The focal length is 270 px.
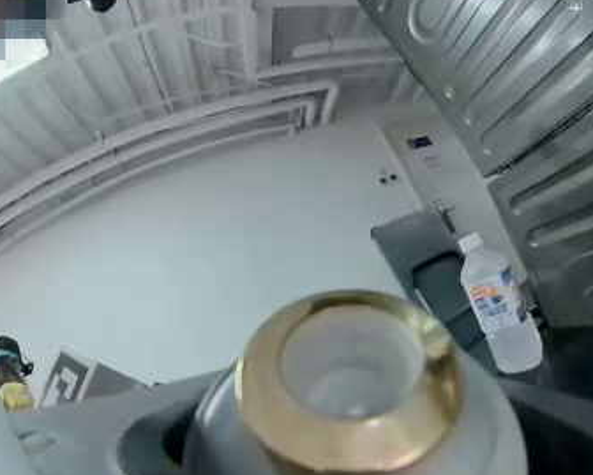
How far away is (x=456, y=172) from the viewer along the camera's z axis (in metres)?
2.379

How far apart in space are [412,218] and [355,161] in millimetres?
739

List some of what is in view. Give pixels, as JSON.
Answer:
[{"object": "bottle", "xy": [350, 399]}]

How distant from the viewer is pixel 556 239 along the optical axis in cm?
44.1

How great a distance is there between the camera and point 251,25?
1.376m

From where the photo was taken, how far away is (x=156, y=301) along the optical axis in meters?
1.883

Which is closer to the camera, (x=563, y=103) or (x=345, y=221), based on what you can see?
(x=563, y=103)

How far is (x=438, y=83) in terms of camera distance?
2.088 feet

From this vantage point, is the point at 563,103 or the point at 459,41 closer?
the point at 563,103

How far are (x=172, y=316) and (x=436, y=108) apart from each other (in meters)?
3.350

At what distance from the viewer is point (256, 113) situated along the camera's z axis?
2.051m

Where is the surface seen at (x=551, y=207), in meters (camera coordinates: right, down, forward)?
(0.576, -0.074, 0.435)

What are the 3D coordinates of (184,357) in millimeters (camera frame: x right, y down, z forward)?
(-808, 823, 1780)

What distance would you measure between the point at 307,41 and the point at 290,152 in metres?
0.933

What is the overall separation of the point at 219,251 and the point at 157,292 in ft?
1.777

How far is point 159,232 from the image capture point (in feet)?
6.698

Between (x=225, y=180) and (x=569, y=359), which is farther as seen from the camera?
(x=225, y=180)

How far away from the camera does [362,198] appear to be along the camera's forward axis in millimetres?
2212
